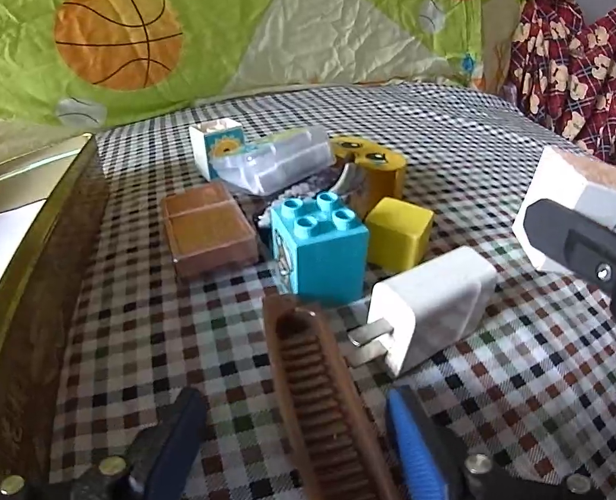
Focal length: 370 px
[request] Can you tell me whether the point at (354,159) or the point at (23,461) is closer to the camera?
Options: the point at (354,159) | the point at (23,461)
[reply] the point at (23,461)
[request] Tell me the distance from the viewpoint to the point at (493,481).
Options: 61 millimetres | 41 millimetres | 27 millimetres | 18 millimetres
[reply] 61 millimetres
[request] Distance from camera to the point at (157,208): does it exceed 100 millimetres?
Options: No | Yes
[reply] Yes
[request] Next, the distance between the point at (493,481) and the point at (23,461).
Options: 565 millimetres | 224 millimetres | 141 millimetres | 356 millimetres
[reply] 141 millimetres
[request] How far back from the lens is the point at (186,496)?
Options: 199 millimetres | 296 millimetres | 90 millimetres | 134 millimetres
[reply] 90 millimetres
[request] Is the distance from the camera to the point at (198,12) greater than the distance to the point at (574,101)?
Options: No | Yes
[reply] No
